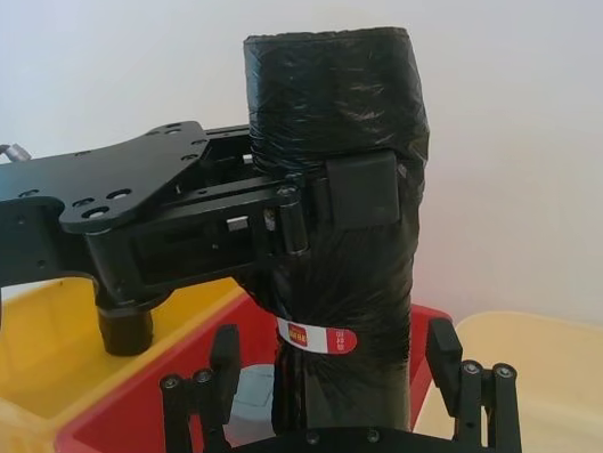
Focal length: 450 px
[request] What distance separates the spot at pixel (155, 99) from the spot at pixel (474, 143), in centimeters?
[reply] About 35.9 centimeters, straight-line.
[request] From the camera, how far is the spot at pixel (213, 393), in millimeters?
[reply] Depth: 141 millimeters.
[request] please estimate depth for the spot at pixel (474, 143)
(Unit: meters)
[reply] It's about 0.374 meters away.
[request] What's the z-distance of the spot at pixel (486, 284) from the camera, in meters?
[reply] 0.408 meters or so.
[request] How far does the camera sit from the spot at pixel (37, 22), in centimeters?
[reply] I'd estimate 57.3 centimeters.
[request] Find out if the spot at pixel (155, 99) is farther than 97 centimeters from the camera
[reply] nope
